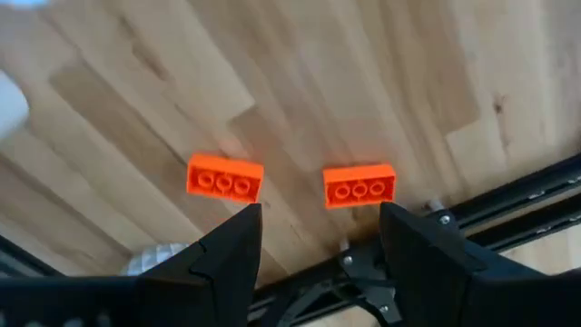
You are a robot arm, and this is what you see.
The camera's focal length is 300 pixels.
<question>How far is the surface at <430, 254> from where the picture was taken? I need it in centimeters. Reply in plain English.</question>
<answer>By my estimate, the surface at <430, 254> is 7.2 cm from the camera.</answer>
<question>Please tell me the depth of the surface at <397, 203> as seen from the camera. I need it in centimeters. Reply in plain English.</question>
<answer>From where the picture was taken, the surface at <397, 203> is about 30.9 cm away.</answer>
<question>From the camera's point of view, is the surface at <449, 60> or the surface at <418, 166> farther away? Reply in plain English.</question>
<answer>Of the surface at <418, 166> and the surface at <449, 60>, the one farther from the camera is the surface at <418, 166>.</answer>
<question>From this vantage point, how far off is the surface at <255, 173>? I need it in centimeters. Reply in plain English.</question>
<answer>The surface at <255, 173> appears at a camera distance of 26.4 cm.</answer>
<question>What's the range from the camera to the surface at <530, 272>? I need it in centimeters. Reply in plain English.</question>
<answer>Looking through the camera, the surface at <530, 272> is about 6.0 cm away.</answer>
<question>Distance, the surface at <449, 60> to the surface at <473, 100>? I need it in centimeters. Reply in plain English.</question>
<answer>A string stretched from the surface at <449, 60> to the surface at <473, 100> would measure 4.5 cm.</answer>
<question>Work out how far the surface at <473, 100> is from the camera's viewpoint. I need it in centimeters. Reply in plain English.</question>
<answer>From the lens, the surface at <473, 100> is about 25.4 cm away.</answer>
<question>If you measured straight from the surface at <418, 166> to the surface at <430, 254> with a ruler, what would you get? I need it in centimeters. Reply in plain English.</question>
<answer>The Euclidean distance from the surface at <418, 166> to the surface at <430, 254> measures 23.3 cm.</answer>
